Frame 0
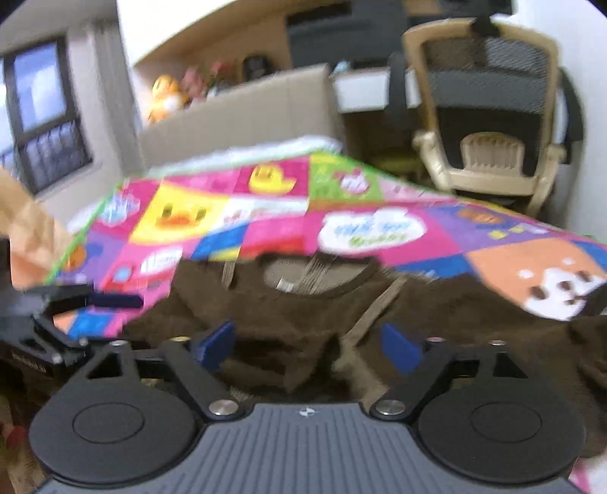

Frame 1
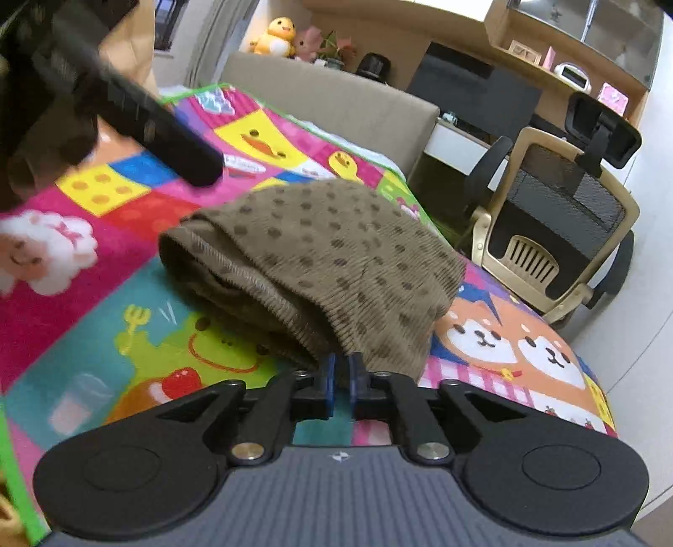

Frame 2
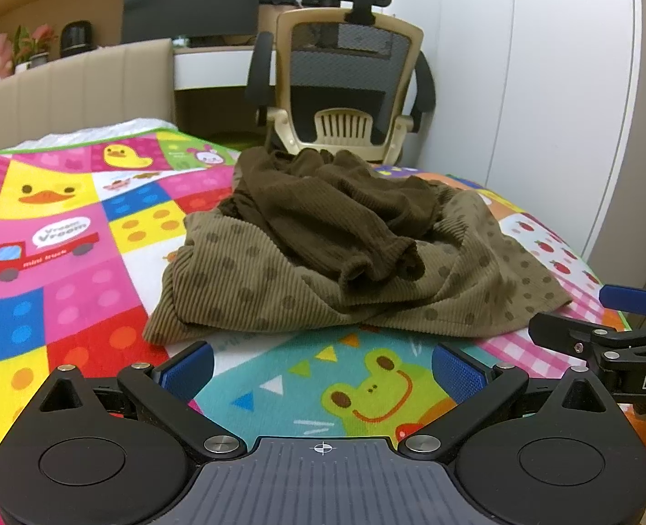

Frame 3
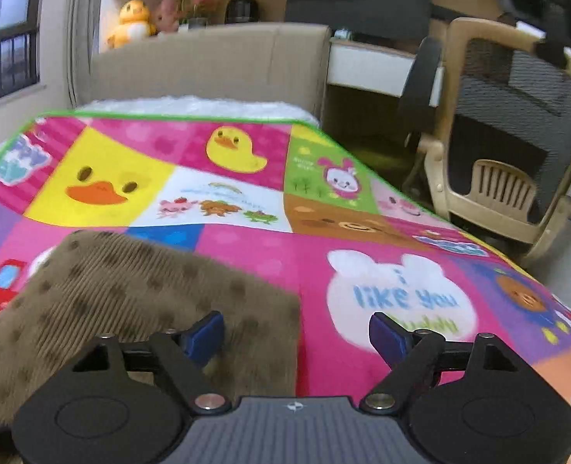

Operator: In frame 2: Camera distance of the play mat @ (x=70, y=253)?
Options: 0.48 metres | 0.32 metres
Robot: 0.32 metres
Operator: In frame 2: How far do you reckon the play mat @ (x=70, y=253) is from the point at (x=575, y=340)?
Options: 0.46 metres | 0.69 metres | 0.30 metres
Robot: 0.46 metres
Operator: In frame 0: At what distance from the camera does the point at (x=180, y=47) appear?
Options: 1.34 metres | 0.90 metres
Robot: 1.34 metres
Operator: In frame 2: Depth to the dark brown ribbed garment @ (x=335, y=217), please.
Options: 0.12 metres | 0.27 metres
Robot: 0.27 metres
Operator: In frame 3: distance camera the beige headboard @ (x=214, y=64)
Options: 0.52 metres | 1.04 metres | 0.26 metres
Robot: 1.04 metres
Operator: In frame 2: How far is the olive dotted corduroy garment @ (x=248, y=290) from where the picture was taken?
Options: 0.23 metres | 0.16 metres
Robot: 0.23 metres
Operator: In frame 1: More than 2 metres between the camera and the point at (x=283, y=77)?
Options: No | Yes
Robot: No
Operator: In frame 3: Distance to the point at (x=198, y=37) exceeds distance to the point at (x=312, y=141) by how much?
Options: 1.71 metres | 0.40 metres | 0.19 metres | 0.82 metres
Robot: 0.40 metres
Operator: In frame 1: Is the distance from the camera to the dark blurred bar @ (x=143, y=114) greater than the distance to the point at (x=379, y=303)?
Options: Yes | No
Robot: No
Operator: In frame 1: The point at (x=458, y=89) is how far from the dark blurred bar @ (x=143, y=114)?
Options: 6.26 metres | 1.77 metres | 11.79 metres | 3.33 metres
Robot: 1.77 metres
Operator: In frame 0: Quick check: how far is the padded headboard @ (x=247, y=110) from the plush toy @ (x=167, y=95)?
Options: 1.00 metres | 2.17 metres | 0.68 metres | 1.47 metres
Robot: 0.68 metres
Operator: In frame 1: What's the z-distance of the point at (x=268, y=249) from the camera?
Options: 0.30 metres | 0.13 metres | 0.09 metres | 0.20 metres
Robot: 0.20 metres
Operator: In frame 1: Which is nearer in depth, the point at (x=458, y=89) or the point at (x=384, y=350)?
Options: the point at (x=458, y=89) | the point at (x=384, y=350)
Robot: the point at (x=384, y=350)
